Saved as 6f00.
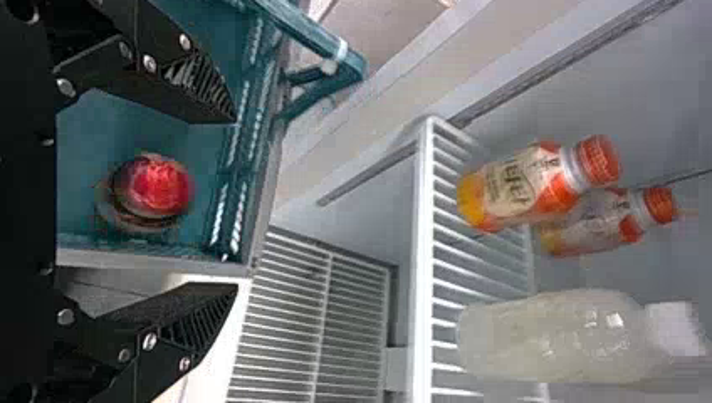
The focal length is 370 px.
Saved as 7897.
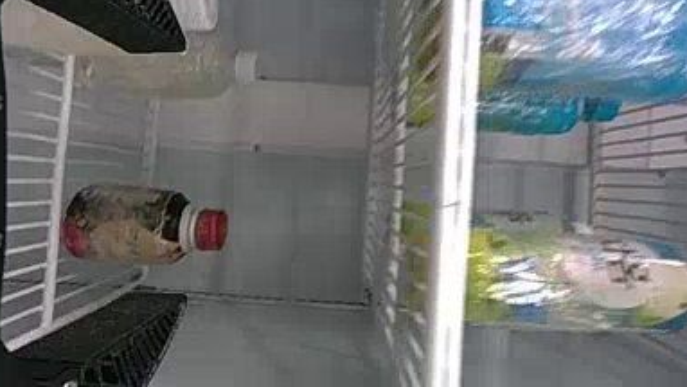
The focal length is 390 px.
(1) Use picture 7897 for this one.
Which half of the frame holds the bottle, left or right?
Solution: left
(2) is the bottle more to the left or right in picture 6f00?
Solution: right
